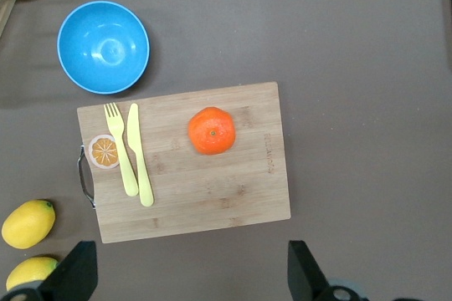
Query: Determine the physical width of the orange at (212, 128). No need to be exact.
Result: ~3 in
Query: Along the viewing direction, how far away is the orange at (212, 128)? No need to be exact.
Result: ~19 in
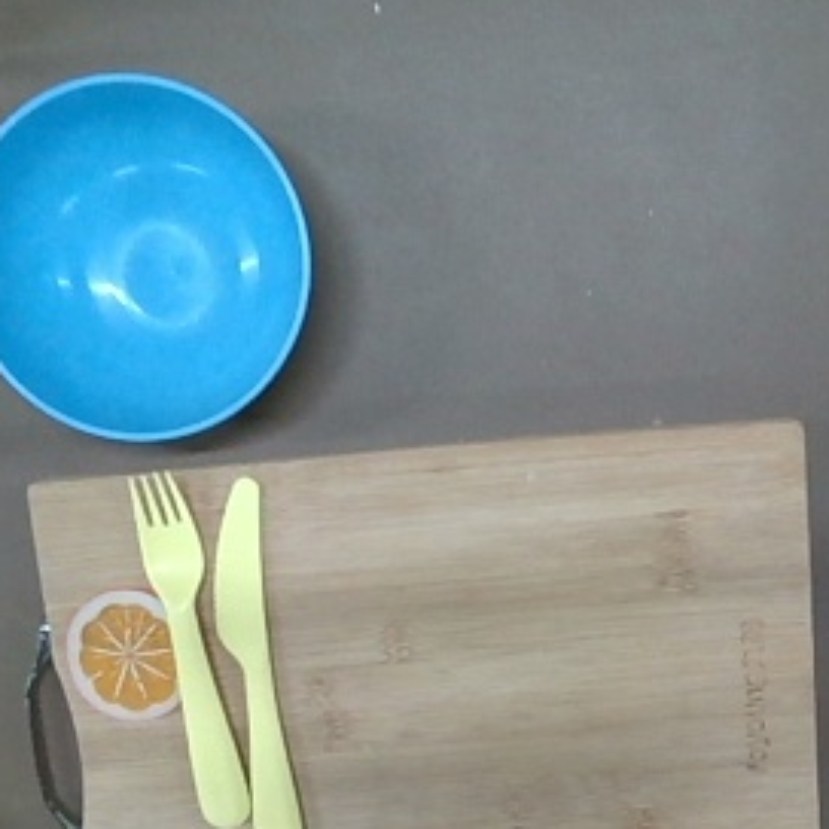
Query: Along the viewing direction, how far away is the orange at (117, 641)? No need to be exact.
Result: ~20 in
